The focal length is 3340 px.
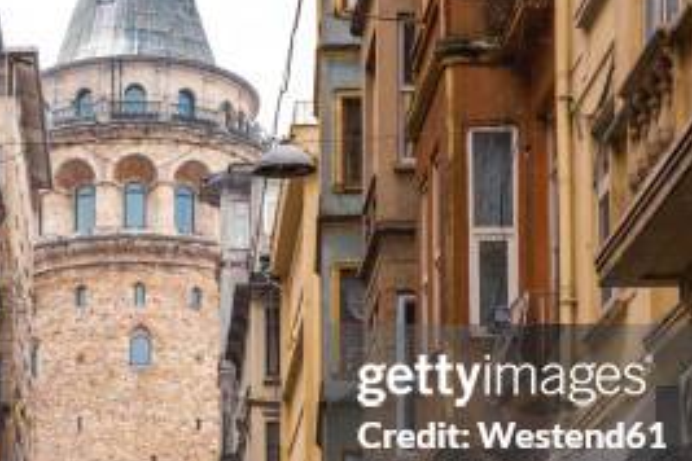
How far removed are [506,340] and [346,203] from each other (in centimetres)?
2755

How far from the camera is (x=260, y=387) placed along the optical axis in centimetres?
7319

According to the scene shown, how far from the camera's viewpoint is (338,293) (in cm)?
4505

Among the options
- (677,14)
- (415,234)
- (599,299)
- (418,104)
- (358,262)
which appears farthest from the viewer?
(358,262)

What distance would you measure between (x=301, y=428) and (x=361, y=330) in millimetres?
15027

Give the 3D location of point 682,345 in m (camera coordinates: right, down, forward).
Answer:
(1.60, 0.55, 15.95)

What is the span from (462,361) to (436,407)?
2632 millimetres

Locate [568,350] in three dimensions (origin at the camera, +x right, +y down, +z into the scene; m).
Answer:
(1.23, 0.66, 18.47)

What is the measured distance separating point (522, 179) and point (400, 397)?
992 cm

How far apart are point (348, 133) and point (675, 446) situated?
95.3 feet

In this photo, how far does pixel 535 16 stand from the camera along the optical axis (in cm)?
2367

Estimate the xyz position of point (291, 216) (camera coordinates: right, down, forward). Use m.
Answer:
(-0.95, -0.25, 58.18)

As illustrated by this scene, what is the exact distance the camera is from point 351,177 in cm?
4506

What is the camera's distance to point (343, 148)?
1760 inches

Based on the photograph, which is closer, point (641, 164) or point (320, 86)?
point (641, 164)

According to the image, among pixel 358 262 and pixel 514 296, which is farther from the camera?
pixel 358 262

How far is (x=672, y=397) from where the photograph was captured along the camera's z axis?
15931 mm

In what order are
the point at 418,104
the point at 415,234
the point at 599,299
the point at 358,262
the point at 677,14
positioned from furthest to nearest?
the point at 358,262 > the point at 415,234 > the point at 418,104 > the point at 599,299 > the point at 677,14

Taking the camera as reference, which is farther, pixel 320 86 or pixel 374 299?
pixel 320 86

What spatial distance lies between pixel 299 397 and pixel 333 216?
1266 centimetres

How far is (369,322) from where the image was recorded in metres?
35.8

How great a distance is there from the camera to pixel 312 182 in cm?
5407

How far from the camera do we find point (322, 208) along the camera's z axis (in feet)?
147
